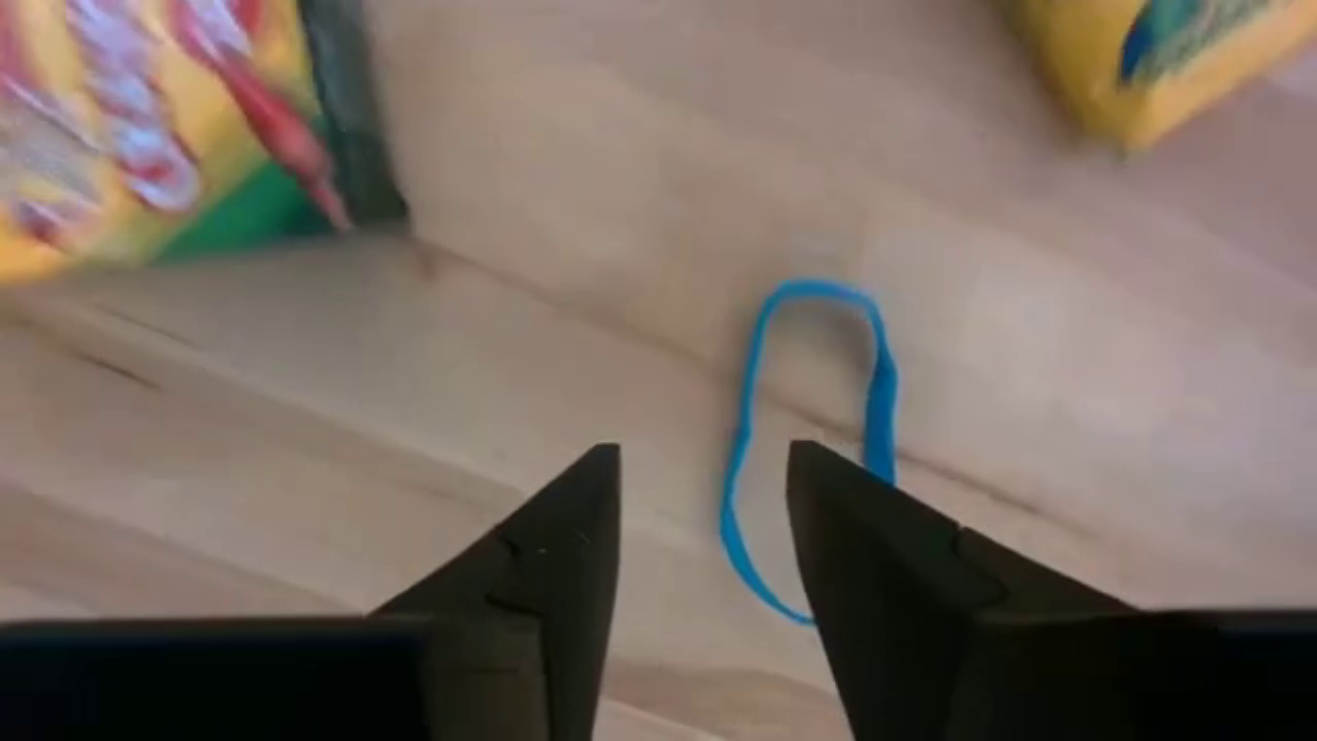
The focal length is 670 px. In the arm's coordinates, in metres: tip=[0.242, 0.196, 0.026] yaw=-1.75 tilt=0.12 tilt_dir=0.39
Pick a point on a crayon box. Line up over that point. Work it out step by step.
Crayon box: at (153, 134)
Going straight down, the gripper lands at: (716, 407)
Error right in the picture: about -0.094 m
Error up in the picture: about 0.054 m
Picture right, in the arm's axes = (cos(yaw), sin(yaw)) = (cos(-1.75), sin(-1.75)) = (-0.178, -0.984)
Picture up, in the arm's axes = (-sin(yaw), cos(yaw)) = (0.984, -0.178)
Move = error right * picture right + error up * picture up = -0.094 * (-0.178, -0.984) + 0.054 * (0.984, -0.178) = (0.070, 0.083) m
Target = tip + move = (0.242, 0.196) + (0.070, 0.083) = (0.312, 0.279) m
Length of the move = sqrt(0.070^2 + 0.083^2) = 0.109 m
Lined up to begin with (within 0.02 m)? 0.109 >= 0.02, so no
